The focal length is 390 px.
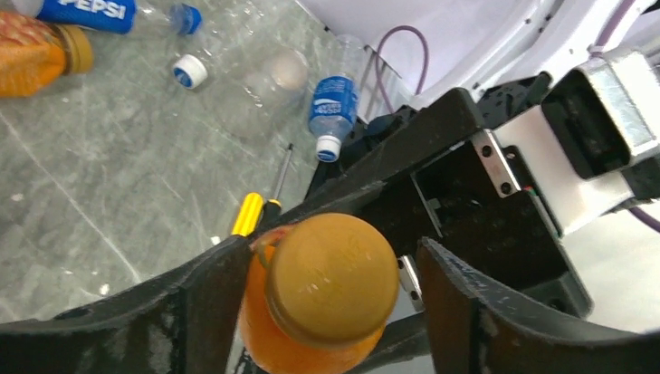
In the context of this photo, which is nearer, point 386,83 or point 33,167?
point 33,167

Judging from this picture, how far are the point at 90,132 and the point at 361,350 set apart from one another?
1.116 ft

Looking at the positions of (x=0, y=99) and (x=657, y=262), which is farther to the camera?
(x=657, y=262)

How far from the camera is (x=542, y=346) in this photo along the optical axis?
4.8 cm

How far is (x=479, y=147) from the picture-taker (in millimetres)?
183

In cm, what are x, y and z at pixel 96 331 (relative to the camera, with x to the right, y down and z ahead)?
(-3.5, 2.2, 5.9)

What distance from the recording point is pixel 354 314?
0.110 metres

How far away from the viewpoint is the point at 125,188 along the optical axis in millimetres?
361

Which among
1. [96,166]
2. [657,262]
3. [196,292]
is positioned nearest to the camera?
[196,292]

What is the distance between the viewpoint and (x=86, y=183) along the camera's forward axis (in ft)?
1.122

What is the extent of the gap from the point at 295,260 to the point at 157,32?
39.5 cm

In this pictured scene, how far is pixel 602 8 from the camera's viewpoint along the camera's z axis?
324mm

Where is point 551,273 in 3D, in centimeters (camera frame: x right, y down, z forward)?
(9.5, 3.7, 16.1)

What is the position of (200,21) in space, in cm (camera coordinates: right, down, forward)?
(-14.7, -18.8, 45.5)

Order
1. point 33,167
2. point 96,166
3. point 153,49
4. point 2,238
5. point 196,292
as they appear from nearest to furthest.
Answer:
point 196,292 < point 2,238 < point 33,167 < point 96,166 < point 153,49

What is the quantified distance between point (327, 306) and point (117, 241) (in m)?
0.294

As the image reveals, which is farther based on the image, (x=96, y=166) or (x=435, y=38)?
(x=435, y=38)

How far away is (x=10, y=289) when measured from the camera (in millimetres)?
284

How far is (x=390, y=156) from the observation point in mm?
182

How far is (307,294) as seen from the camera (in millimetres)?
110

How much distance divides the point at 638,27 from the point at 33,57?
0.799 meters

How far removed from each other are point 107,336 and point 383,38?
0.724 metres

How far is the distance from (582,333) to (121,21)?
424mm
